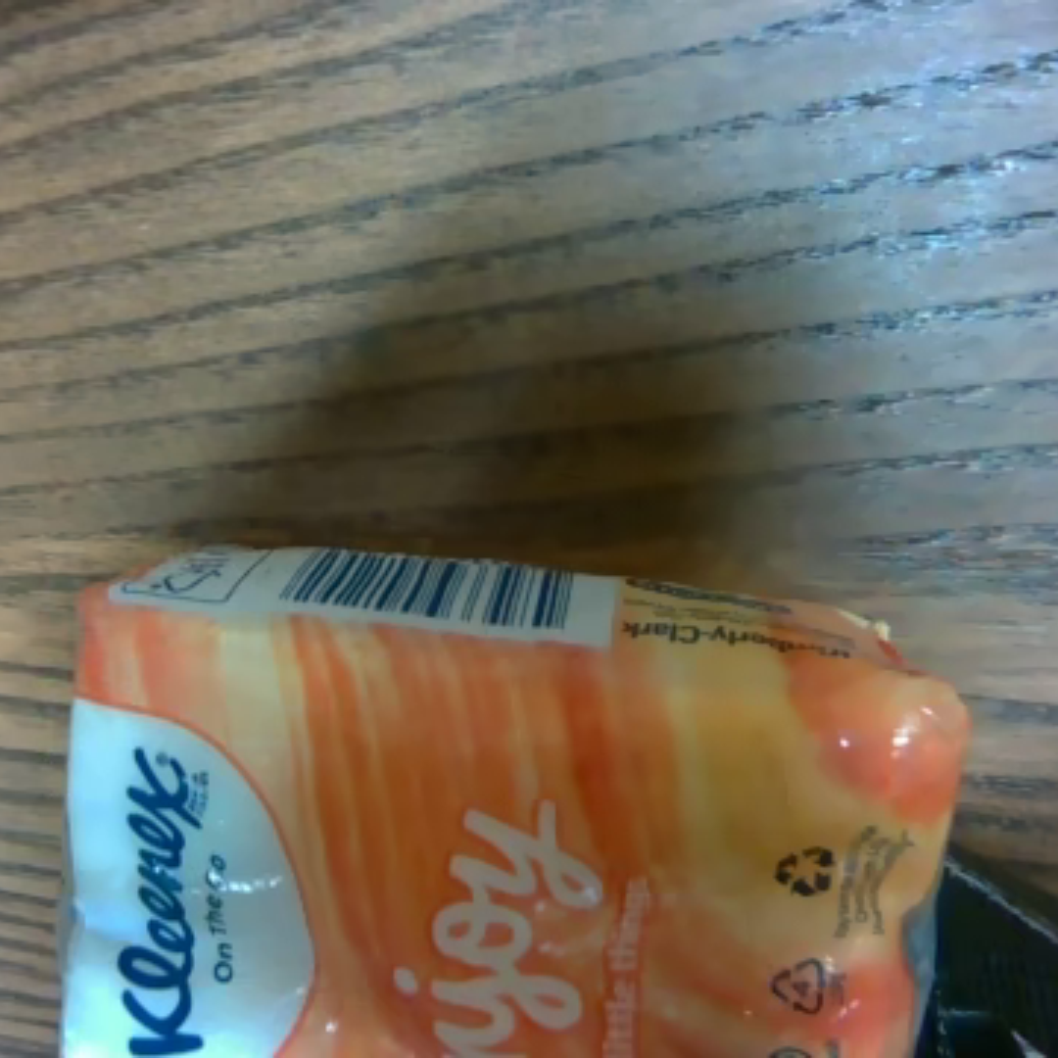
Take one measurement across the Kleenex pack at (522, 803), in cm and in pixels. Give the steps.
Actual size ≈ 7.1 cm
Edges: (69, 803), (956, 803)
Size in pixels = 956 - 69 = 887 px
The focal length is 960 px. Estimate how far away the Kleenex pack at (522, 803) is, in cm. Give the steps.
Depth = focal length × actual size / size in pixels = 960 × 7.1 / 887 = 7.7 cm
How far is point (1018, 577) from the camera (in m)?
0.089
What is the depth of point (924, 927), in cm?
7.4
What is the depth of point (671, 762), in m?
0.071
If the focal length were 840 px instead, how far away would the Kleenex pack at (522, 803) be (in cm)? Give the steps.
Depth = focal length × actual size / size in pixels = 840 × 7.1 / 887 = 6.7 cm
